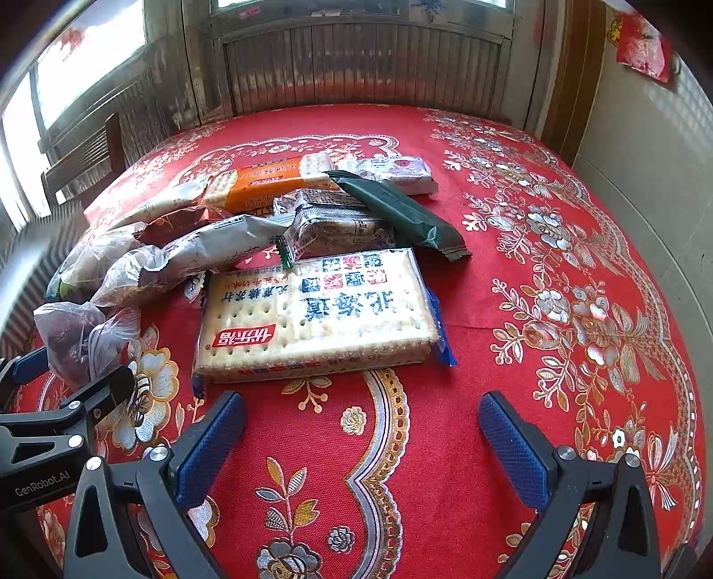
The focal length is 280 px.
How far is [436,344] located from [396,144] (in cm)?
27.3

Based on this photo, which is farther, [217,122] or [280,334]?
[217,122]

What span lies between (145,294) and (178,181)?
22.5 cm

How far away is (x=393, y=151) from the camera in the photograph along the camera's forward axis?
262 millimetres

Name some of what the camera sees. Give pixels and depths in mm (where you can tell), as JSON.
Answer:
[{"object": "wall", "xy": [645, 200]}, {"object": "large cracker pack", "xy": [316, 316], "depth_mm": 117}, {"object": "dark green packet", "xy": [396, 214], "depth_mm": 141}]

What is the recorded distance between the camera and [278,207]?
6.15 inches

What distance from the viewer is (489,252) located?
0.17 m

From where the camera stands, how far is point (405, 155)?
256 mm

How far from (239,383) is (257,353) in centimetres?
2.6

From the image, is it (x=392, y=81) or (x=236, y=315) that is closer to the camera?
(x=236, y=315)

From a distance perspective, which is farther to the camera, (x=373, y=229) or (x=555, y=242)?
(x=555, y=242)

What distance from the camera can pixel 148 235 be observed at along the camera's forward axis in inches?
5.69

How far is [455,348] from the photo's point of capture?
0.13 metres

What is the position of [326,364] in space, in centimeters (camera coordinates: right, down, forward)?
(-1.3, 2.0, 11.2)

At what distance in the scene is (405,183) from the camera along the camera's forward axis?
0.635ft

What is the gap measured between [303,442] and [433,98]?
26.07 inches

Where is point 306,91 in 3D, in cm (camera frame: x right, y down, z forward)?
(-11.6, -49.8, 44.7)

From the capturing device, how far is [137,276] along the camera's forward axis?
0.12 metres
